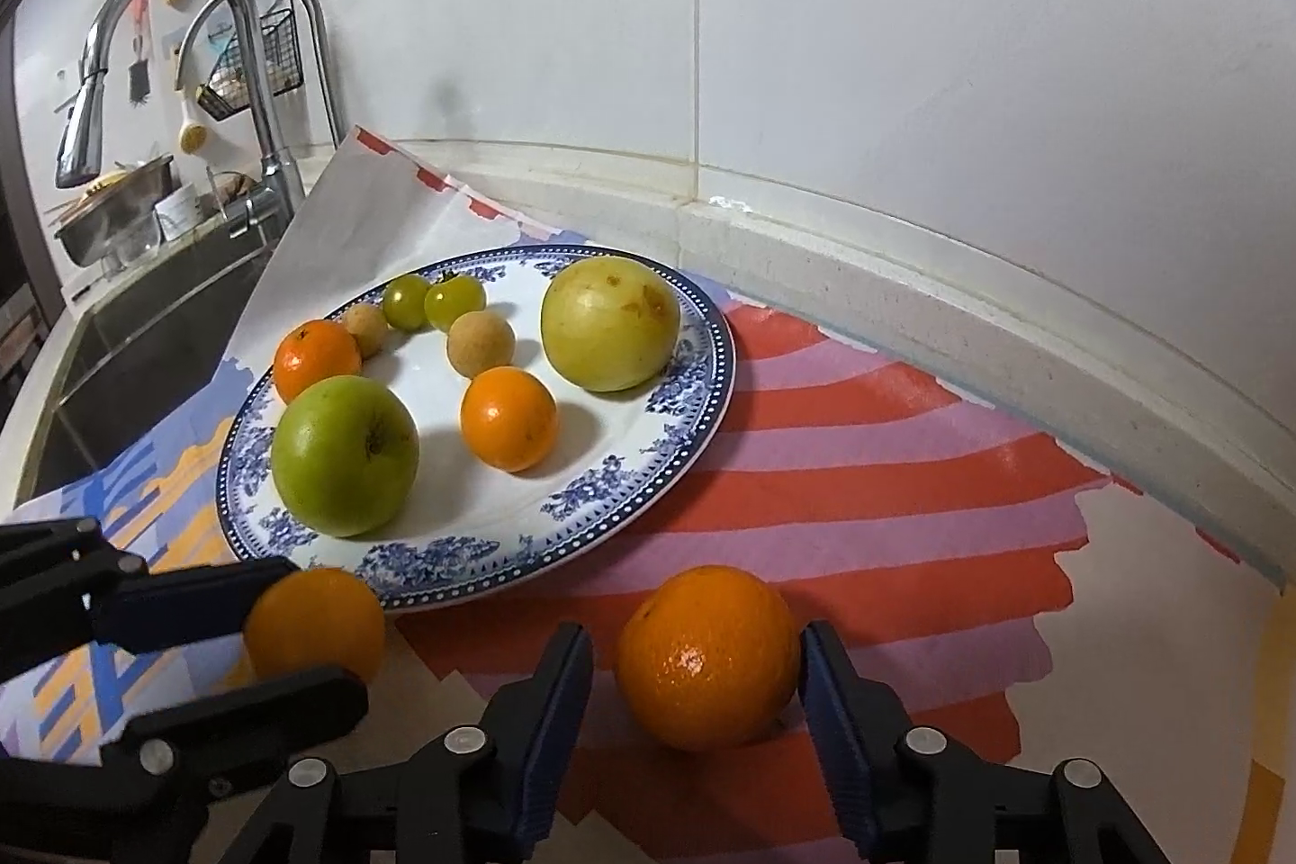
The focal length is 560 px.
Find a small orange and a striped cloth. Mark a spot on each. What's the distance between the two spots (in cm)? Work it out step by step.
Small orange: at (708, 660), depth ≈ 9.6 cm
Striped cloth: at (908, 513), depth ≈ 16.5 cm
Difference in the image plane ≈ 6.8 cm
Depth difference = 16.5 - 9.6 = 6.9 cm
Straight-line distance = sqrt(difference in the image plane^2 + depth difference^2) = sqrt(6.8^2 + 6.9^2) = 9.7 cm
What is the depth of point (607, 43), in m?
0.21
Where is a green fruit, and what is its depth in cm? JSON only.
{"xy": [348, 445], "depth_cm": 13.2}
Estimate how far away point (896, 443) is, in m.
0.18
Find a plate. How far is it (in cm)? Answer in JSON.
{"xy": [472, 530], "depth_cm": 15.1}
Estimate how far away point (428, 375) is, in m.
0.21
